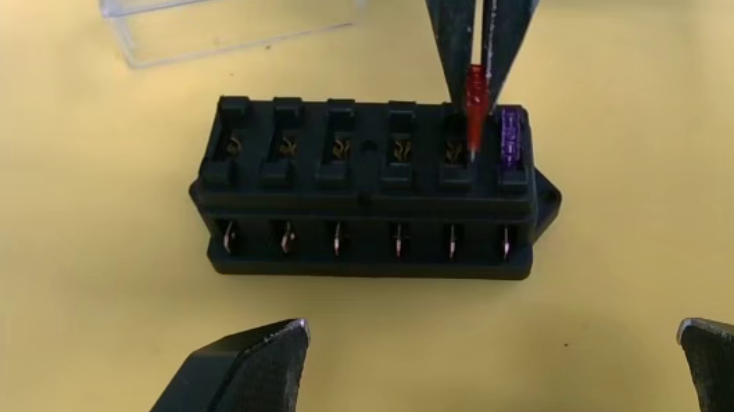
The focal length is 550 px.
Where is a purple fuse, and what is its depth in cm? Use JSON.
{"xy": [509, 139], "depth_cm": 13.8}
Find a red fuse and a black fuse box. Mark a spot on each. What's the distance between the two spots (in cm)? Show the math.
Red fuse: at (476, 86), depth ≈ 12.9 cm
Black fuse box: at (343, 187), depth ≈ 13.5 cm
Gap across the image ≈ 3.9 cm
Depth gap = 13.5 - 12.9 = 0.6 cm
Total distance = √(gap across the image² + depth gap²) = √(3.9² + 0.6²) = 3.9 cm
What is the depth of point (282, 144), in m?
0.14
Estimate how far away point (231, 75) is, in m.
0.18
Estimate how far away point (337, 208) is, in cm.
13.7
